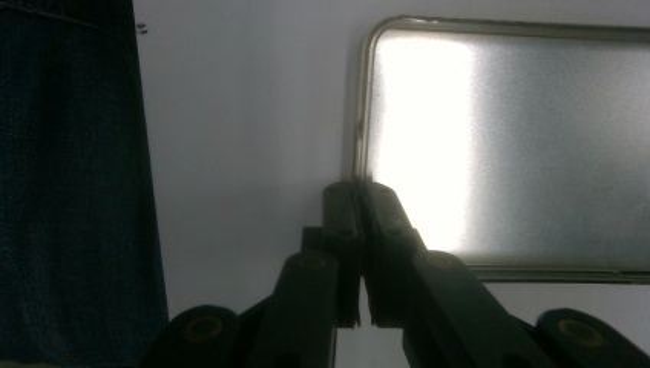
Prompt: What's the z-distance of the spot at <293, 46> from the camera, in mm?
Response: 99 millimetres

Prompt: Give me the depth of the spot at <341, 63>. In mm, please.
Response: 101 millimetres

Prompt: quick q: the spot at <236, 120> under 60 millimetres from the cam? Write 1 for yes and 0 for no.
Response: 0

Prompt: Is the separation between the spot at <308, 31> and the camera under 40 millimetres? Write 1 for yes and 0 for no.
Response: 0

Prompt: What's the distance from my viewpoint to the spot at <364, 152>, in mm?
Response: 96 millimetres

Prompt: How far into the scene is the spot at <253, 172>, counting from the camera, in mm?
Response: 108 millimetres

Prompt: I'm wondering how far the spot at <253, 172> is from the spot at <364, 152>. In mm, please.
Response: 36 millimetres

